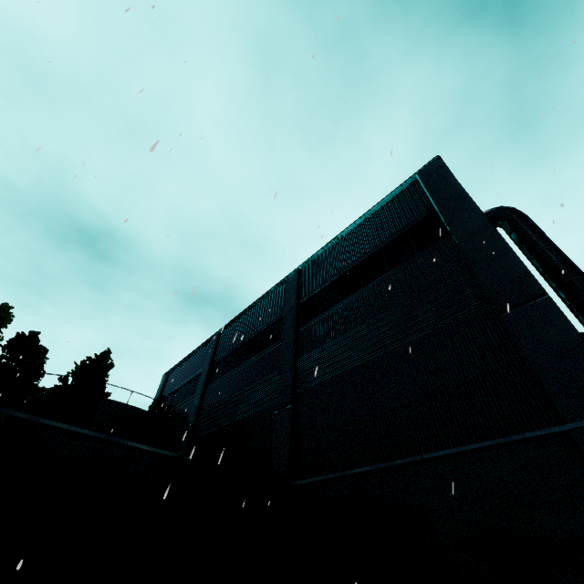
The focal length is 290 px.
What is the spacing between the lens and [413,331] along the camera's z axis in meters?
8.41

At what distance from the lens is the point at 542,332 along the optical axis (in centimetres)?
586

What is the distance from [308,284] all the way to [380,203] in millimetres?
4920

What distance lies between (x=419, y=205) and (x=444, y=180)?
116 cm

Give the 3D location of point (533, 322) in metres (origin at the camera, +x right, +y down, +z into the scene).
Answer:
(5.01, 0.64, 6.07)

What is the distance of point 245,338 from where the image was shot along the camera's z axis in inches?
658

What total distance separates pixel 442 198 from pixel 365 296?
13.9 ft

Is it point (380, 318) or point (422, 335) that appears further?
point (380, 318)

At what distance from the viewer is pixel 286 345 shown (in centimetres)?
1277

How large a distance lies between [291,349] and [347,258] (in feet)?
15.4

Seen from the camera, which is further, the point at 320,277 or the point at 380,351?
the point at 320,277

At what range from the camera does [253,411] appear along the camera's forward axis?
12477 millimetres

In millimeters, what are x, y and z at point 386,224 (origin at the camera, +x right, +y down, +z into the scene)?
(3896, -2767, 12047)

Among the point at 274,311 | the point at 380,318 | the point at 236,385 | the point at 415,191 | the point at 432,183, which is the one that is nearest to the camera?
the point at 380,318

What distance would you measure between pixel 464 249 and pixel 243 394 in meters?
10.9

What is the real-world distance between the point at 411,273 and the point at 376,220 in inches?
159

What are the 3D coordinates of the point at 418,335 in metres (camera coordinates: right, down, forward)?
(3.57, 1.22, 8.24)

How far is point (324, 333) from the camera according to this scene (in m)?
11.5

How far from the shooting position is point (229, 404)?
1432 centimetres

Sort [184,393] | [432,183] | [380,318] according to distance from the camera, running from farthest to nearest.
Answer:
[184,393] → [432,183] → [380,318]

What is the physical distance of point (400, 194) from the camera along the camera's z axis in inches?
488

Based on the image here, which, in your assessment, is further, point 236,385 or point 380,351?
point 236,385

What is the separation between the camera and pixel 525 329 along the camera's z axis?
6113mm
